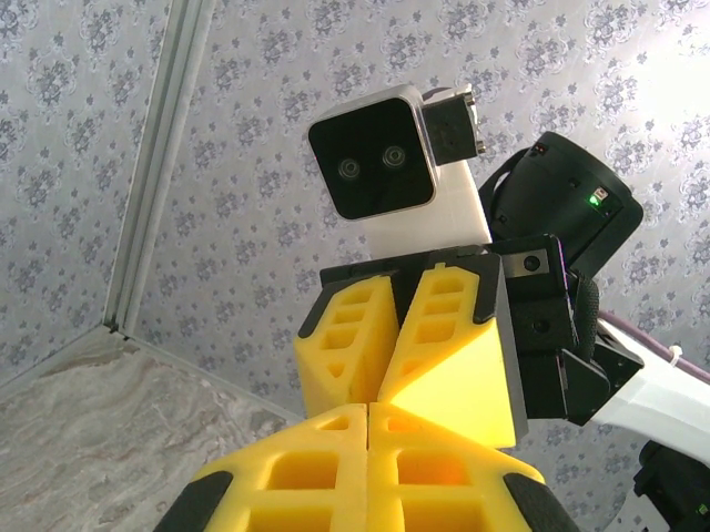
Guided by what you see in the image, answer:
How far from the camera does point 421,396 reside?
10.0 centimetres

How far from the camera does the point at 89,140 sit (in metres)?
0.57

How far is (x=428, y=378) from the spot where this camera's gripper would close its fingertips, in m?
0.02

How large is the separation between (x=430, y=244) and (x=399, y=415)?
0.348 ft

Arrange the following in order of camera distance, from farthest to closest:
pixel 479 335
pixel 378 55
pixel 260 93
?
1. pixel 260 93
2. pixel 378 55
3. pixel 479 335

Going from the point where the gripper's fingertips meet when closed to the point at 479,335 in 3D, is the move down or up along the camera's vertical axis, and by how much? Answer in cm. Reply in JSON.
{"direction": "up", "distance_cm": 1.8}

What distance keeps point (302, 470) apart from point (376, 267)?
10.7 centimetres

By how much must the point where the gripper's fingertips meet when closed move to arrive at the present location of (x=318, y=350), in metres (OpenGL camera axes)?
(-0.013, 0.011, -0.031)

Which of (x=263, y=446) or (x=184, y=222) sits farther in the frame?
(x=184, y=222)

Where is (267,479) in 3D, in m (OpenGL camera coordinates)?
(-0.014, -0.032, -0.066)

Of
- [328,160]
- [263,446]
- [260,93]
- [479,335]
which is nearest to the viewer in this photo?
[263,446]

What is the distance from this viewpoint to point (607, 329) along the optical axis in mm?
297

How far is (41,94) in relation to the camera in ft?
1.55

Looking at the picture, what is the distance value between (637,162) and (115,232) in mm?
811

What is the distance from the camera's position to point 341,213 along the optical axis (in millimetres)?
176

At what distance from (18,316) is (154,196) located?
263 mm

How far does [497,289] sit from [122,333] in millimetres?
868

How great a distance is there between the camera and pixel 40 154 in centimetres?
50.7

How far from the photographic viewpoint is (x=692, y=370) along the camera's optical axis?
1.030 ft

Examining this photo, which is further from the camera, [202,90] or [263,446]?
[202,90]

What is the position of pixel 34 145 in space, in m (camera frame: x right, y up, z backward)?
(-0.373, 0.139, -0.493)

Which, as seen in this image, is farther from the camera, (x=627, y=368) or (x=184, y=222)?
(x=184, y=222)

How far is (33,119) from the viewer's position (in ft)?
1.56

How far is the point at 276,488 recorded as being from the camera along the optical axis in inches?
2.76

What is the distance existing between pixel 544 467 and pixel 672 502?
1.468 ft

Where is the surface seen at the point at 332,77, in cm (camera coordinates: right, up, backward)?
(-4.1, 27.7, -63.2)

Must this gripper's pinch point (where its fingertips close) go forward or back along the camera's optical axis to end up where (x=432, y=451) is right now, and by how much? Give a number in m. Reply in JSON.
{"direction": "back", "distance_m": 0.022}
